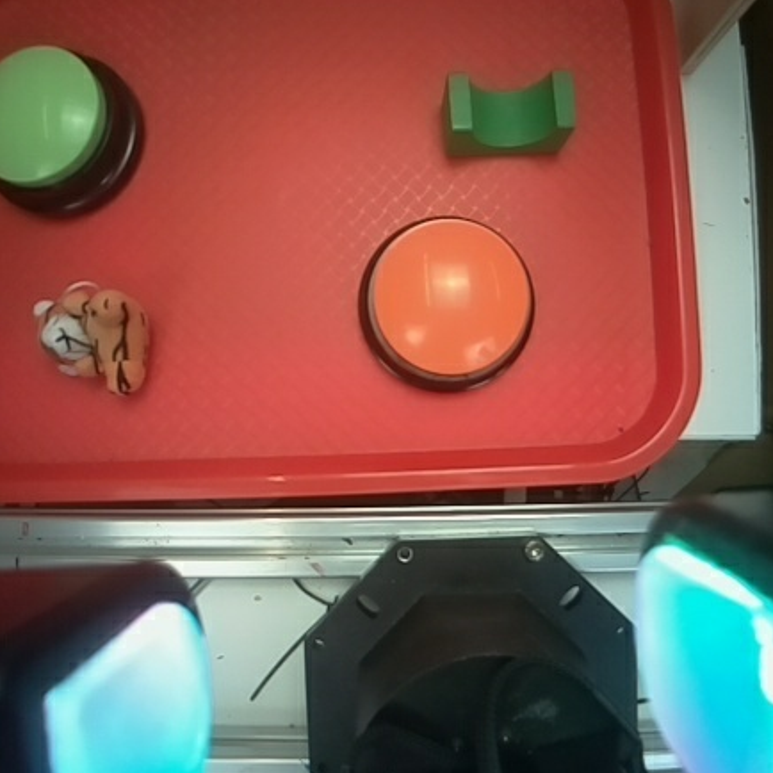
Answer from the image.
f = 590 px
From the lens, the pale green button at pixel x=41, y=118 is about 278 mm away.
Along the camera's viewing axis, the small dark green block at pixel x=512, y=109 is 309 mm out.
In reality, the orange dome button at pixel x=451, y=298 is 87 mm wide.
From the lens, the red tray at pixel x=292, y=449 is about 317 mm away.
